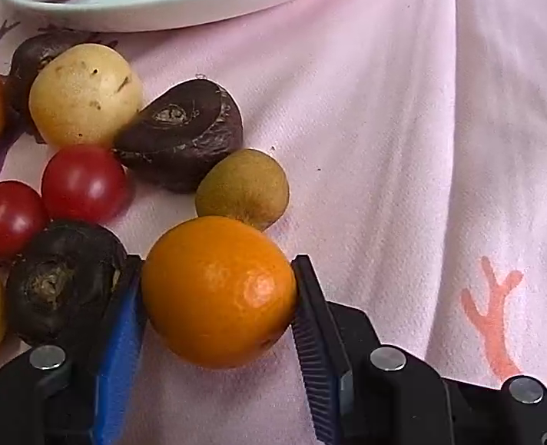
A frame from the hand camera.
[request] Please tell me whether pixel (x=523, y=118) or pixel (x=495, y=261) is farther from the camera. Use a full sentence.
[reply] Between pixel (x=523, y=118) and pixel (x=495, y=261), the greater distance from the camera belongs to pixel (x=523, y=118).
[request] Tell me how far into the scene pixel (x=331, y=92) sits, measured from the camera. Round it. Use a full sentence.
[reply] In camera coordinates, pixel (x=331, y=92) has a depth of 18 centimetres.
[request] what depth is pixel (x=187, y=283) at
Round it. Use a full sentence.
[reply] As far as I can tell, pixel (x=187, y=283) is 10 centimetres from the camera.
